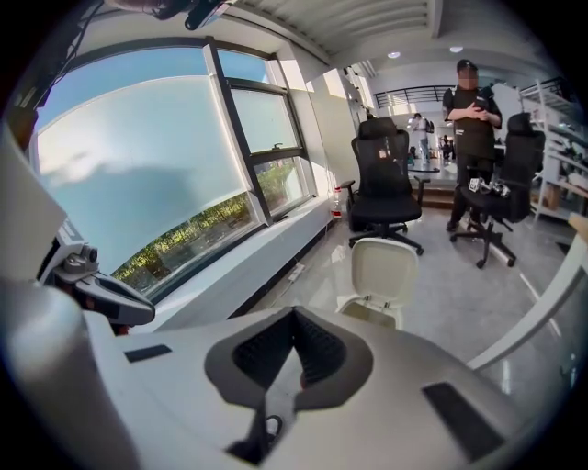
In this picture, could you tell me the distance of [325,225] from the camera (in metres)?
1.641

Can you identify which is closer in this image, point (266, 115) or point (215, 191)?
point (215, 191)

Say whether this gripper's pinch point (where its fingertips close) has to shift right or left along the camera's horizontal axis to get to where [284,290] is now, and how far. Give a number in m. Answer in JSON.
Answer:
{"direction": "left", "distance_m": 0.084}

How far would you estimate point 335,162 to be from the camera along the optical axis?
1.455 m

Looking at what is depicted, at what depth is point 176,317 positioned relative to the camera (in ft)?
1.915

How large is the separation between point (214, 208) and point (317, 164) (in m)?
1.297

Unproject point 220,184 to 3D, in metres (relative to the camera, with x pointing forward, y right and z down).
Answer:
(1.037, -0.634, -0.438)

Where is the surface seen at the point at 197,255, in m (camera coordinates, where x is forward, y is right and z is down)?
(0.993, -0.810, 0.152)

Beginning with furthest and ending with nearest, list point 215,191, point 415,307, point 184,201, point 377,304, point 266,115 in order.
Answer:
point 266,115 > point 215,191 > point 184,201 > point 415,307 > point 377,304

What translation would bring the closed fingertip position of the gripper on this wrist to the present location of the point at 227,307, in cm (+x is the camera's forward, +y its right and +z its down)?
(72.2, -45.7, 42.3)

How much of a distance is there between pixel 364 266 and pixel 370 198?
3.001 ft

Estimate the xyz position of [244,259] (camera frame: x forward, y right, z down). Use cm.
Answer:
(91.0, -34.8, 15.2)

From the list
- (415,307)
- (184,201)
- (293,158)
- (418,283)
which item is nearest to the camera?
(415,307)

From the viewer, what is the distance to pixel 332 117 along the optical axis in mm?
1185

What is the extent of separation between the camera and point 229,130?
0.948 m

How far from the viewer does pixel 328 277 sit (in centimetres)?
105.2

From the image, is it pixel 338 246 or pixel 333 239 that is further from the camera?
pixel 333 239

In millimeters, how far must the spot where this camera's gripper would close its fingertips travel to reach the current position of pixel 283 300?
975

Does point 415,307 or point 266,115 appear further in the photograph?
point 266,115

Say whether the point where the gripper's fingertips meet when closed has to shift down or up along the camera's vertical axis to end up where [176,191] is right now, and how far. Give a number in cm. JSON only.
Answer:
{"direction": "up", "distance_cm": 38.7}

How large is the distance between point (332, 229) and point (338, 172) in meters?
0.702

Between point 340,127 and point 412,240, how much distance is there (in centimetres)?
135.3

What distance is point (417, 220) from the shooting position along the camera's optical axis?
4.255 ft

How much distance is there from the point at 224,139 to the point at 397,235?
1696 mm

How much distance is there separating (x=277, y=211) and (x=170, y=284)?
1.214 m

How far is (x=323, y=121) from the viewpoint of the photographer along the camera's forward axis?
1266mm

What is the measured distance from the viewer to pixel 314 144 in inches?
58.55
